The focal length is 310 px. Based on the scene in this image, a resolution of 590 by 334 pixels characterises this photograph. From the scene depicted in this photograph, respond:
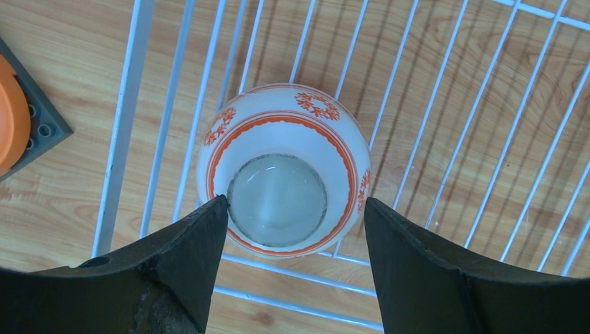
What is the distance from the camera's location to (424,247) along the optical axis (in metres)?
0.09

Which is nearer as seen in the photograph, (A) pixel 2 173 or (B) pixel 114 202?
(B) pixel 114 202

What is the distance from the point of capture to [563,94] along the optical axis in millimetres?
223

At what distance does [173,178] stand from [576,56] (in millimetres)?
308

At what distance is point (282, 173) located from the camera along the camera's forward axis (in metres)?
0.14

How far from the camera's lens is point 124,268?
0.07 m

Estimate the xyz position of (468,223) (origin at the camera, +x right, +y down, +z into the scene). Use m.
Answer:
(0.138, 0.045, 0.243)

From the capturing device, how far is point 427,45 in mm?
217

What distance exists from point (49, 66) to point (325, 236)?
226 millimetres

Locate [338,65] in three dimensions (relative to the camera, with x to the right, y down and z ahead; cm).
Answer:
(3.1, -7.2, 22.0)

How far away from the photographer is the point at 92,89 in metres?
0.22

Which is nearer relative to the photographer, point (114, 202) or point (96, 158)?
point (114, 202)

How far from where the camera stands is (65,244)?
24.7 cm

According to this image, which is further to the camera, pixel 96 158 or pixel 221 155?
pixel 96 158

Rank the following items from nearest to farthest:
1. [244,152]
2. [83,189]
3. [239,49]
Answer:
[244,152]
[239,49]
[83,189]

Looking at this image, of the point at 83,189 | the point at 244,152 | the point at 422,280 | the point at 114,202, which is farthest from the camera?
the point at 83,189

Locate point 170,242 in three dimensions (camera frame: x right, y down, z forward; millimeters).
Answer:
(-35, 22, 88)

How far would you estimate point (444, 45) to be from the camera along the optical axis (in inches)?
8.54

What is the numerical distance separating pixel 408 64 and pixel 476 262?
177 mm

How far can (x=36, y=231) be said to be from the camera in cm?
24.4

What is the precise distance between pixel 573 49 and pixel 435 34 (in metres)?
0.10

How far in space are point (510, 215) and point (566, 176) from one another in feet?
0.17
